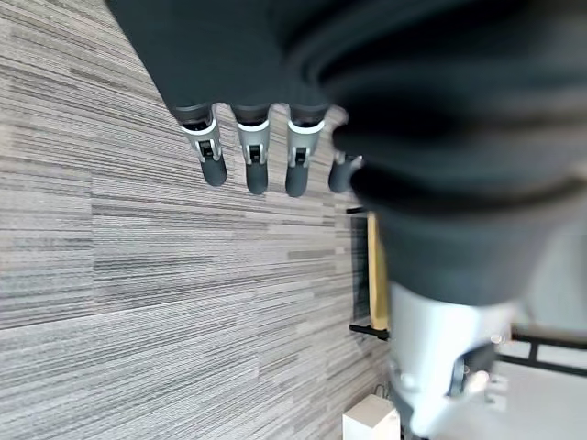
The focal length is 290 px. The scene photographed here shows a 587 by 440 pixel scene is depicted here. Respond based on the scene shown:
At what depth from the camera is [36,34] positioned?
0.456 metres

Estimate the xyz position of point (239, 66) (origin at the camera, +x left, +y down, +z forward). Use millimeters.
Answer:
(14, -39, 64)

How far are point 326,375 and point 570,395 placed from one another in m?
1.236

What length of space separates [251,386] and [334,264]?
530 mm

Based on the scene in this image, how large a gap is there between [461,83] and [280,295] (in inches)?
35.62

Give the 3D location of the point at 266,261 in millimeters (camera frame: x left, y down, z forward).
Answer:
(105, 71, 874)

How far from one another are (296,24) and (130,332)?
68.7 centimetres

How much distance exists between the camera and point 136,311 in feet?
1.966

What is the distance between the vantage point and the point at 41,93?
1.530 feet

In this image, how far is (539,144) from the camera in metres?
0.043

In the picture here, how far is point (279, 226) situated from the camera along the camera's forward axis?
2.989 ft

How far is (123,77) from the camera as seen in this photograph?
0.558 metres

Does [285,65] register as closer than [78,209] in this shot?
Yes

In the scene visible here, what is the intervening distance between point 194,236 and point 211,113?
640 millimetres

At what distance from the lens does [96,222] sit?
1.769ft

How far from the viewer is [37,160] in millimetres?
468

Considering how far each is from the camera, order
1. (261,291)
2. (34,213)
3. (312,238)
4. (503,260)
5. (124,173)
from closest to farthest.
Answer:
1. (503,260)
2. (34,213)
3. (124,173)
4. (261,291)
5. (312,238)

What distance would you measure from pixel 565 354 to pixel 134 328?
52.24 inches

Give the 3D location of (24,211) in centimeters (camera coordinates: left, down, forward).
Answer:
(45.1, -4.6, 46.0)

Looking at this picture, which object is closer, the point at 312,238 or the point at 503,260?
the point at 503,260

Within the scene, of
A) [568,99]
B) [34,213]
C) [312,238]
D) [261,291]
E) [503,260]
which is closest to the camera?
[568,99]

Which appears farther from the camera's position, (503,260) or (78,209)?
(78,209)

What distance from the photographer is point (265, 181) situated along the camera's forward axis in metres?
0.178
